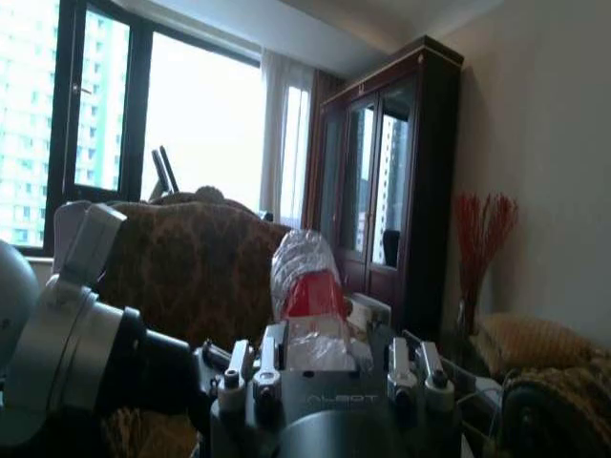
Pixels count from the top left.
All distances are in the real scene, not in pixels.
As the crow flies, pixel (492, 93) to pixel (35, 37) is 3.81m.
Seen from the camera, pixel (575, 351) lies at a depth of 1.41m.
Pixel (35, 37) lies at roughly 2.71m from the camera.
Pixel (466, 192) and pixel (473, 74) sit about 0.70m from each other.
